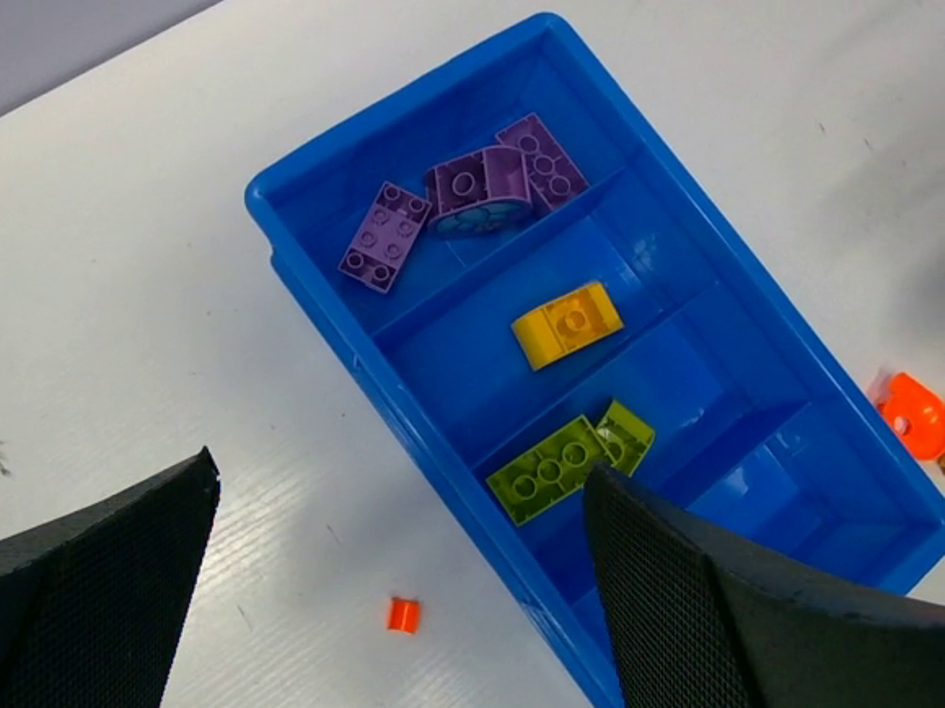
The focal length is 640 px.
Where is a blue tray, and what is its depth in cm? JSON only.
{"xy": [722, 381], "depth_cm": 39.5}
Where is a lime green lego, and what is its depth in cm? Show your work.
Pixel: (548, 472)
Opposite edges: (534, 447), (567, 496)
Size in pixels = sqrt((567 - 534)**2 + (496 - 447)**2) = 59 px
Actual size ~ 3.2 cm
Distance from the camera = focal length * actual size / size in pixels = 640 * 3.2 / 59 = 34.7 cm
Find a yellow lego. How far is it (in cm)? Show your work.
Pixel: (577, 318)
Opposite edges: (522, 346), (611, 302)
Size in pixels = sqrt((611 - 522)**2 + (346 - 302)**2) = 99 px
Actual size ~ 5.9 cm
Distance from the camera = focal length * actual size / size in pixels = 640 * 5.9 / 99 = 38.1 cm
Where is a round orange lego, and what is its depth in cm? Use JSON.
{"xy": [909, 407], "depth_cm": 40.3}
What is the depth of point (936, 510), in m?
0.32
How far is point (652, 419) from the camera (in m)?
0.39
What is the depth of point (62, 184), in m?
0.37
